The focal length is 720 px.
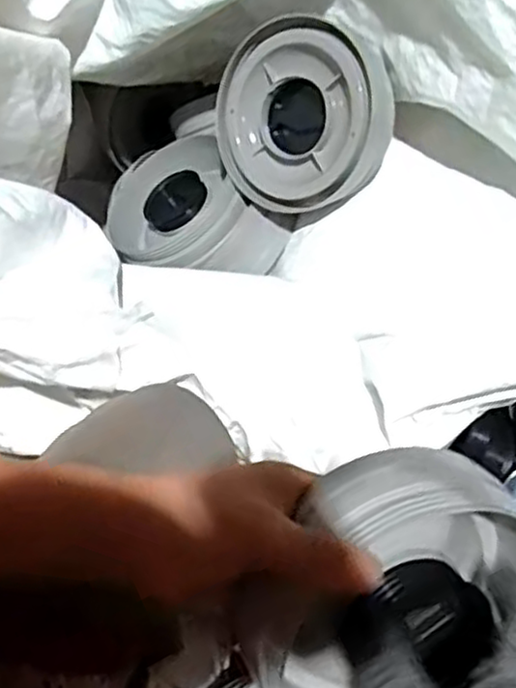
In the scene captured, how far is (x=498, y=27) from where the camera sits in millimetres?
516

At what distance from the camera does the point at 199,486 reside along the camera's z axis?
31.9cm

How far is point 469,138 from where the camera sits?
70.0cm

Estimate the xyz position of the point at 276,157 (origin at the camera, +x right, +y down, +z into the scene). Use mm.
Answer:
(17, -173, 675)

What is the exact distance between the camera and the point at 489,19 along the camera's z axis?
1.697 feet

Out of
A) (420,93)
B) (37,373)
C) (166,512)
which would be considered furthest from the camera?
(420,93)

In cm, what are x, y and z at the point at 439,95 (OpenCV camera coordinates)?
(14.6, -20.1, 59.7)

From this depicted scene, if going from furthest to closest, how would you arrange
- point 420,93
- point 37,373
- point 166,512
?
point 420,93, point 37,373, point 166,512

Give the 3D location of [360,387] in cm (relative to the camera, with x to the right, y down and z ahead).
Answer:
(8.1, 3.5, 57.2)

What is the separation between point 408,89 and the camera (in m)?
0.62

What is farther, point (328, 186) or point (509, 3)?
point (328, 186)

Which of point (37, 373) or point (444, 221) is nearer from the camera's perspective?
point (37, 373)

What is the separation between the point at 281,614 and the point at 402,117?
547mm

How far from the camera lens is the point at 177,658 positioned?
529mm

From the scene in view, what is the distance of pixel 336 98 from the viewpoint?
25.59 inches

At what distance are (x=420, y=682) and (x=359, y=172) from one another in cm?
46.1

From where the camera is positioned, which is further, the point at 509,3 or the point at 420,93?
the point at 420,93

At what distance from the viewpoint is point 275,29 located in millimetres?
641

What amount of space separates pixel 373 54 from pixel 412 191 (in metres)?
0.12

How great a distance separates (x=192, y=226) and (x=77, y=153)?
291 mm

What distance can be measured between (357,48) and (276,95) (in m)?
0.08

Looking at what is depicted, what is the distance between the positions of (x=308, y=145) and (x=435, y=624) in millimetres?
443

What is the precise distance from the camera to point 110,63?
70.0 cm
